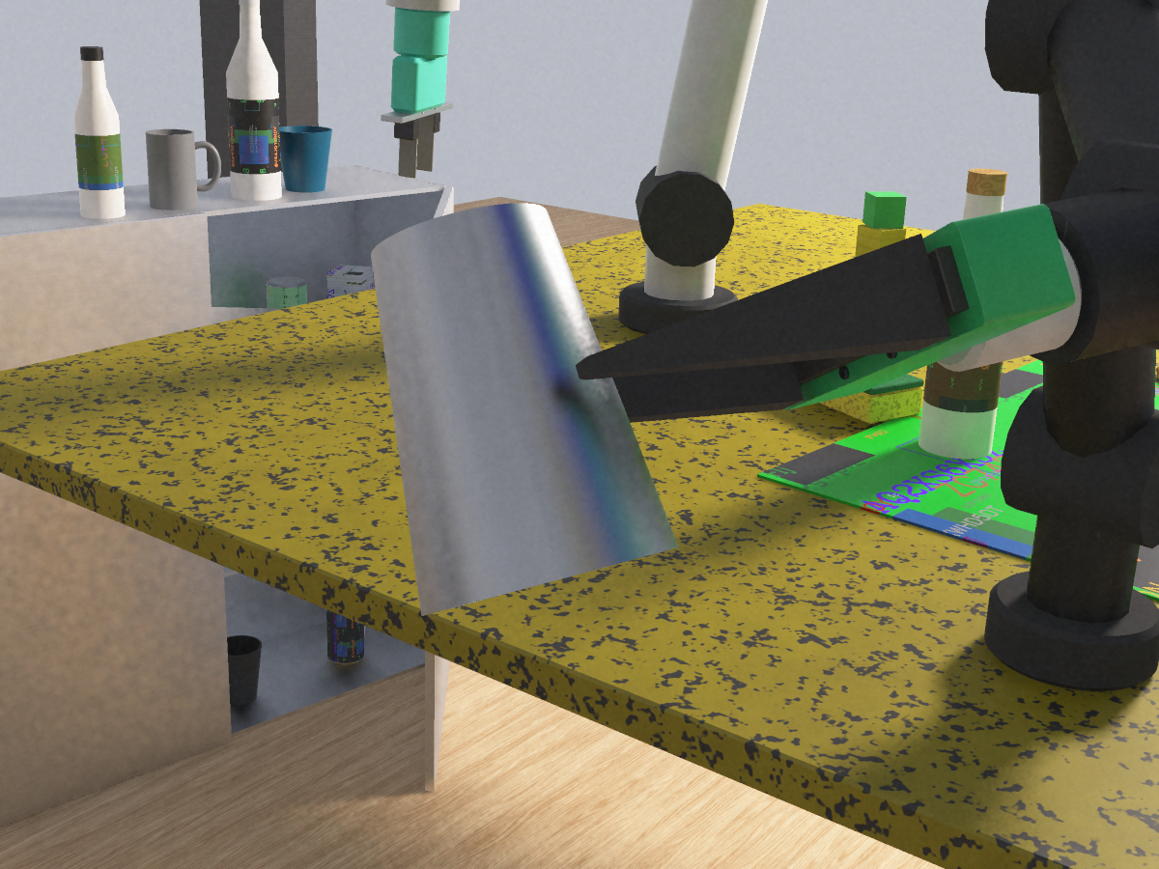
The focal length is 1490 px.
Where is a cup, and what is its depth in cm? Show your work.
Position in the image: (504, 411)
Edge pixels: (451, 213), (550, 581)
Size in pixels = sqrt((550 - 451)**2 + (581 - 213)**2) = 381 px
True size ~ 11.5 cm
Distance = focal length * true size / size in pixels = 1490 * 11.5 / 381 = 45.0 cm
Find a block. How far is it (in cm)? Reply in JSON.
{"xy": [884, 210], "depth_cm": 162.2}
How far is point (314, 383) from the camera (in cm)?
137.3
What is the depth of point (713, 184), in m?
1.528
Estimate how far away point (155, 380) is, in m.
1.365
